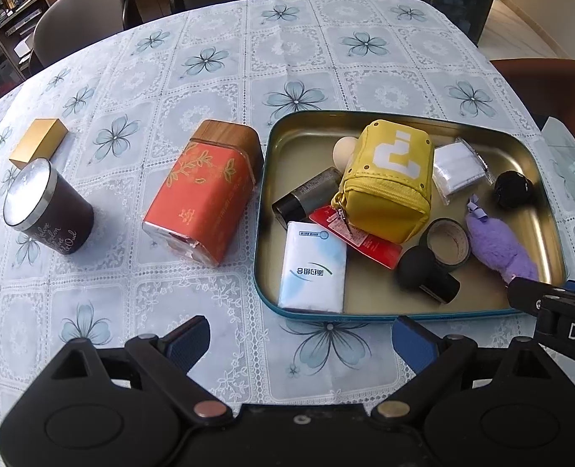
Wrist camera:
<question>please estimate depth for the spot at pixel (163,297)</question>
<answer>11.1 in.</answer>
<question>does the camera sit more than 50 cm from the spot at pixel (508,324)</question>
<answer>No.</answer>
